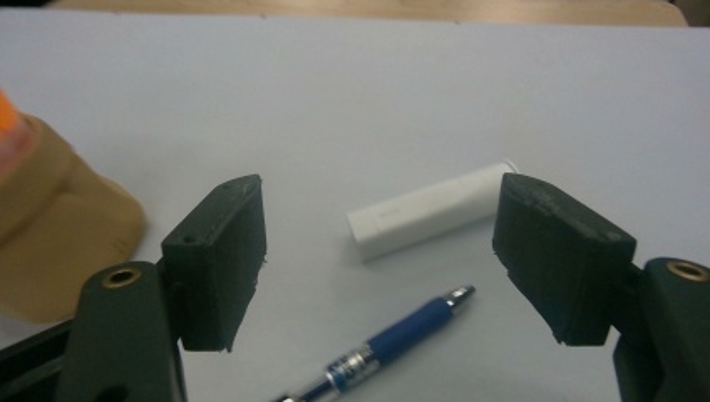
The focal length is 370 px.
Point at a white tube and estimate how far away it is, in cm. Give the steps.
Location: (431, 208)
Edge pixels: (429, 187), (444, 232)
Apparent span = √((444 − 429)² + (232 − 187)²) = 47 px
Actual span ≈ 2.3 cm
Distance = focal length × actual span ÷ apparent span = 370 × 2.3 ÷ 47 = 18.1 cm
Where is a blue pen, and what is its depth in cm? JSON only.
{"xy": [394, 340], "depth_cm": 14.9}
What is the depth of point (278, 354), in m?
0.16
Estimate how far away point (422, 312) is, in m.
0.15
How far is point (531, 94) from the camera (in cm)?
25.5
